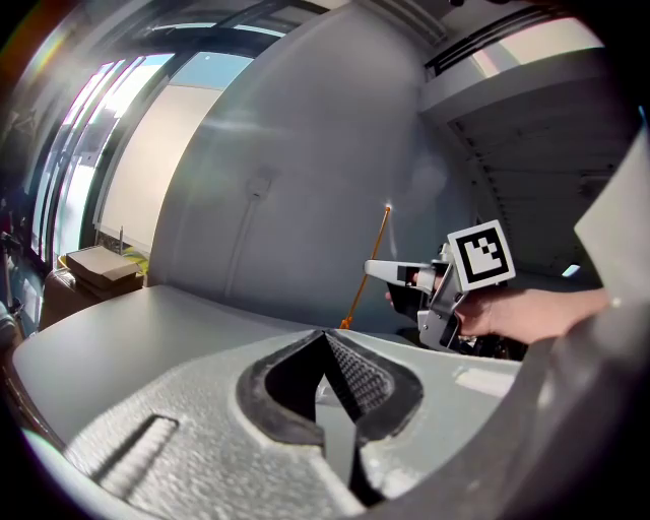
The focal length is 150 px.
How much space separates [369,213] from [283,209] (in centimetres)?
43.5

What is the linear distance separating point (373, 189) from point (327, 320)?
736mm

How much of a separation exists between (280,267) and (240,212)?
288mm

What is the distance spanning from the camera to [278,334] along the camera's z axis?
47.8 cm

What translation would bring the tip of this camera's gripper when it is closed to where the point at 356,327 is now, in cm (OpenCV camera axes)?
(17.2, 34.0, 71.2)

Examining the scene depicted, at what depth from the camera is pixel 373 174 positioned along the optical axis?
2.490ft

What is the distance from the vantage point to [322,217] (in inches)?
27.27

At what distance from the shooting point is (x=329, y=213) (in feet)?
2.303

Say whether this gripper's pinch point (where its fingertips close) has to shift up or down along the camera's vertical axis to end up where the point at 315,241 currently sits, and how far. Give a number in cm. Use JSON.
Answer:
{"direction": "up", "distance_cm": 13.4}

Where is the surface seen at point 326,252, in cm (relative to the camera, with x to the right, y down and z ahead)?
(0.5, -3.0, 71.7)

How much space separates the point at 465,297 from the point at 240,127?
90.2 cm

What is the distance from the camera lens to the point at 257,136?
1.778 ft

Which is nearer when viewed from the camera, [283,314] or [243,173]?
[243,173]

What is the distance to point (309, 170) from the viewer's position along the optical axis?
2.115 ft

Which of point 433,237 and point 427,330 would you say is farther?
point 433,237

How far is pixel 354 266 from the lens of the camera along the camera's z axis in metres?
0.777

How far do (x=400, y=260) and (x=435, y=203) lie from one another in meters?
0.571

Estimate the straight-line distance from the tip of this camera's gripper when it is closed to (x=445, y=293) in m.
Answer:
0.129

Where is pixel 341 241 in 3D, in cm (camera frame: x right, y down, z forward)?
(8.0, -8.6, 73.8)

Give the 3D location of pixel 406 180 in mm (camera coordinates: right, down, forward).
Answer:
(518, -501, 848)

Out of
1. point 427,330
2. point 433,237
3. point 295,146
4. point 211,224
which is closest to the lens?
point 427,330

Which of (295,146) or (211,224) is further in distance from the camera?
(295,146)

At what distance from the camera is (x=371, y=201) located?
0.771 metres

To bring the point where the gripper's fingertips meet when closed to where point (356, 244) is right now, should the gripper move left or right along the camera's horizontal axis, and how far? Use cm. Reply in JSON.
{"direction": "right", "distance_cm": 15.3}

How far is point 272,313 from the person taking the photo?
0.655 meters

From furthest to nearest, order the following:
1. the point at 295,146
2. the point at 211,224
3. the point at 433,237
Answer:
1. the point at 433,237
2. the point at 295,146
3. the point at 211,224

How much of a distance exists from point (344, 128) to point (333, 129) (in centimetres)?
7.0
